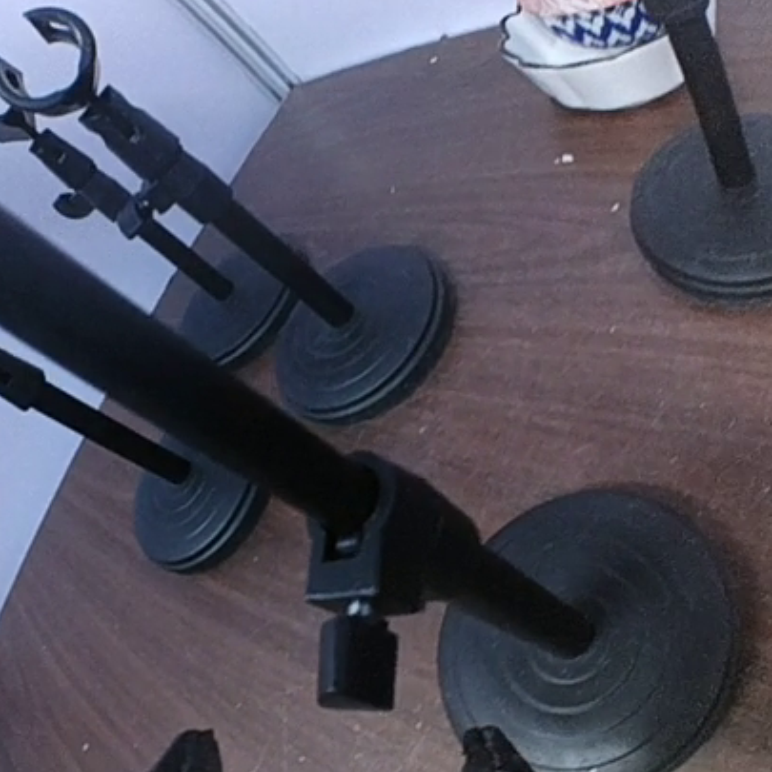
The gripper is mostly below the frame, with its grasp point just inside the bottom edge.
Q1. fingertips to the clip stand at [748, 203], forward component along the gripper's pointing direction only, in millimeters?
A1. Looks like 179 mm.

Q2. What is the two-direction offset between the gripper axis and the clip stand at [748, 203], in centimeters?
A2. Aligning the claw with the clip stand at [748, 203] in the gripper frame takes 18 cm to the right and 8 cm up.

